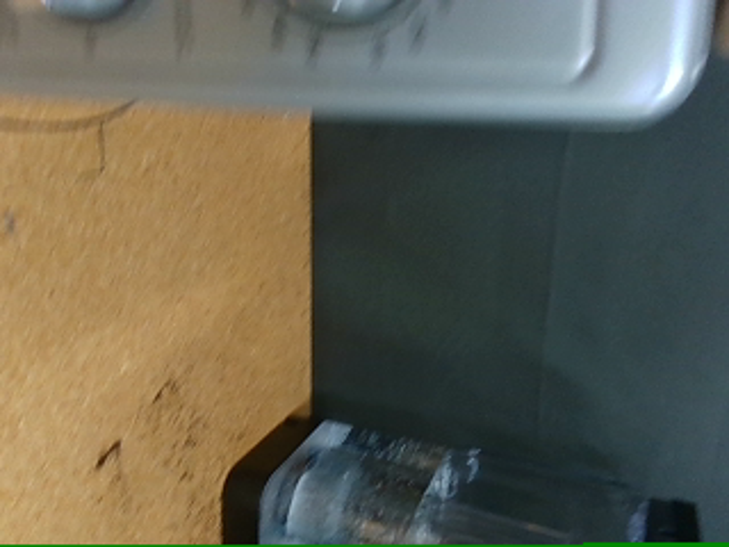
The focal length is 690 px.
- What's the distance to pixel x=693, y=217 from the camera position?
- Approximately 45.0 cm.
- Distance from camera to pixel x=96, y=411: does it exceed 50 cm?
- No.
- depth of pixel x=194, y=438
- It's roughly 44.2 cm from the lens.
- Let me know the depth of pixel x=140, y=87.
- 16.5 cm, roughly.
